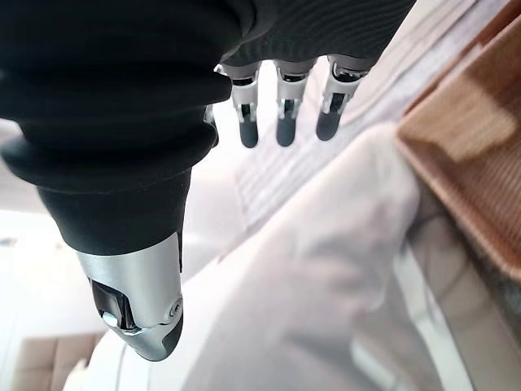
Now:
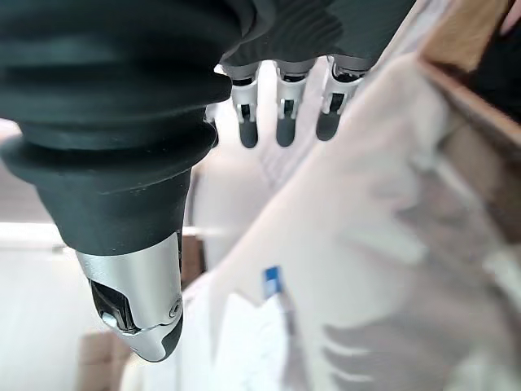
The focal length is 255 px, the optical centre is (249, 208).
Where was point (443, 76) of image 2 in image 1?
[420, 160]
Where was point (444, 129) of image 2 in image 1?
[412, 217]
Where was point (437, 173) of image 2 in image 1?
[399, 265]
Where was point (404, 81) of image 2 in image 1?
[381, 156]
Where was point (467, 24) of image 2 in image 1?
[453, 109]
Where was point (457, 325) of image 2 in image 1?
out of view
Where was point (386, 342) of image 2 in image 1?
out of view
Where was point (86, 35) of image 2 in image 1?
on the gripper
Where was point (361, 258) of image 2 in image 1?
[306, 363]
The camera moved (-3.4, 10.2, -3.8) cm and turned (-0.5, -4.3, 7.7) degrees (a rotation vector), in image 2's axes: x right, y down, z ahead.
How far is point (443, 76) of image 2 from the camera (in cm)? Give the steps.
Same point in image 1: (420, 160)
Lens distortion: small
With the camera's turn undone = (420, 160) rotated by (0.5, 4.3, -7.7) degrees = (441, 130)
Shift in y = 130 - 76 = 54 px
Pixels from centre = 130 - 208 = -78 px
Depth = (focal length * move down - pixels from centre * move ahead) / shift = (255 * 10.2 - (-78) * (-3.8)) / 54 = (2601 - 296.4) / 54 = 2304.6 / 54 = 42.7 cm
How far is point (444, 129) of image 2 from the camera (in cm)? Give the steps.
Same point in image 1: (412, 217)
Lens distortion: small
With the camera's turn undone = (412, 217) rotated by (0.5, 4.3, -7.7) degrees = (440, 191)
Shift in y = 191 - 129 = 62 px
Pixels from centre = 191 - 208 = -17 px
Depth = (focal length * move down - pixels from centre * move ahead) / shift = (255 * 10.2 - (-17) * (-3.8)) / 62 = (2601 - 64.6) / 62 = 2536.4 / 62 = 40.9 cm
